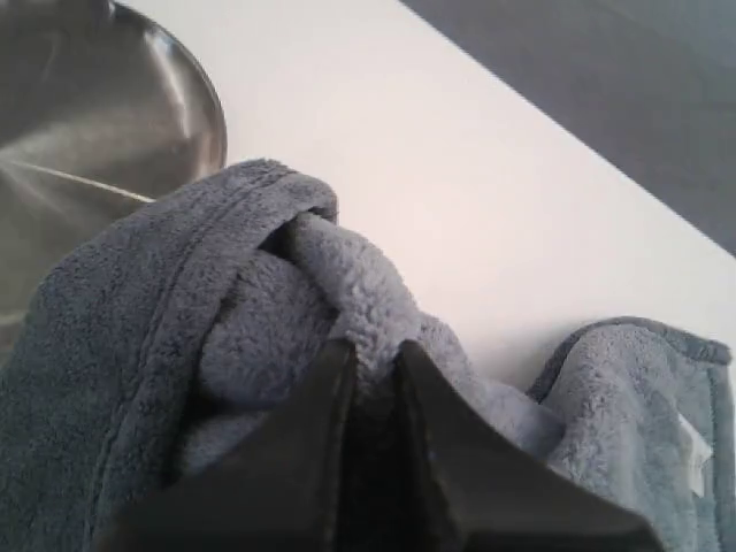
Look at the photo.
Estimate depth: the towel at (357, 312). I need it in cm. The towel at (357, 312) sits about 12 centimetres away.
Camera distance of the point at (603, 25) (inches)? Estimated at 32 inches.
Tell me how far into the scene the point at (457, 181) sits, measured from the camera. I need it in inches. The depth is 15 inches.
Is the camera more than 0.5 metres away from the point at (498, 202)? No.
